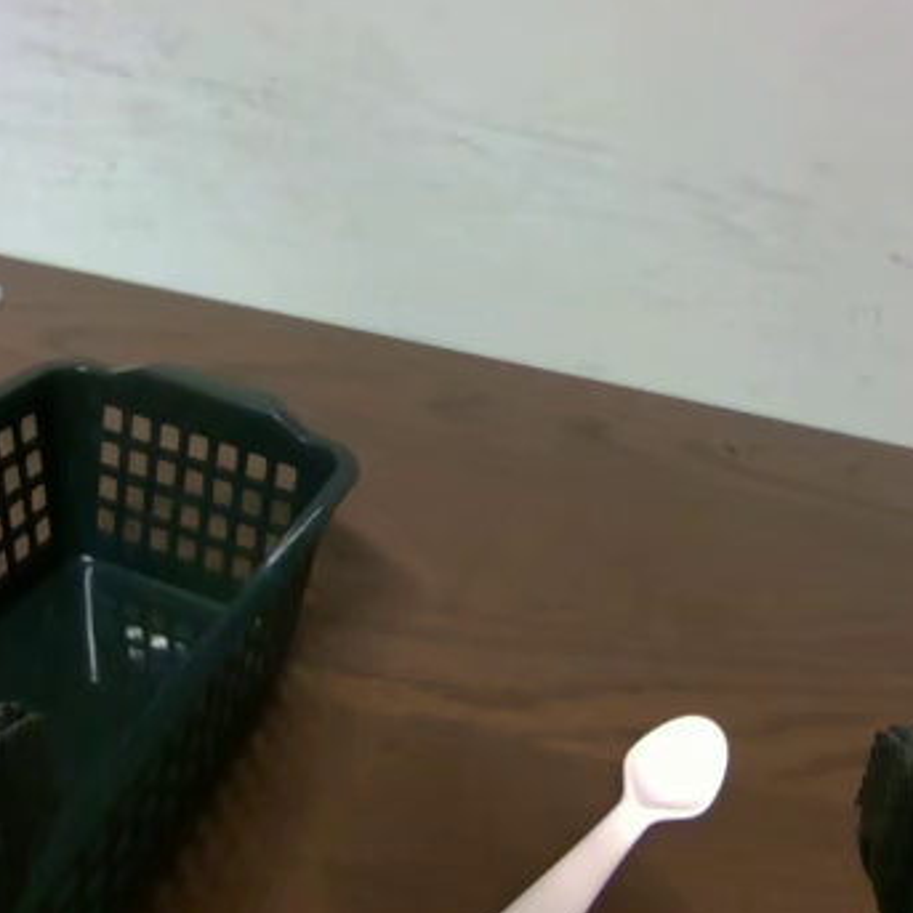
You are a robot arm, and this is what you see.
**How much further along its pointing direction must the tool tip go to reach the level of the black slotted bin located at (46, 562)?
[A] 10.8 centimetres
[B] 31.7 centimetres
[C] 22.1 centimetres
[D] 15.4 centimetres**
[C]

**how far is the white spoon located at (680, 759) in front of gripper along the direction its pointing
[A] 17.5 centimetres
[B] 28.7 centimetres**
[A]

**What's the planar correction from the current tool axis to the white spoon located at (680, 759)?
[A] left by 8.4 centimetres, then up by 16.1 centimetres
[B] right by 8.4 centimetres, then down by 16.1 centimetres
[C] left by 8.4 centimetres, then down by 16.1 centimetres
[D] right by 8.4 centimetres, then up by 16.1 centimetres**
[B]

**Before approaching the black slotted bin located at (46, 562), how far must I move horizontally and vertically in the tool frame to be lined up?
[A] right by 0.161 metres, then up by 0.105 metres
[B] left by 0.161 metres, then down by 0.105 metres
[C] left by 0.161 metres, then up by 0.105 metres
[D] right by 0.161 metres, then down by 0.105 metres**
[B]

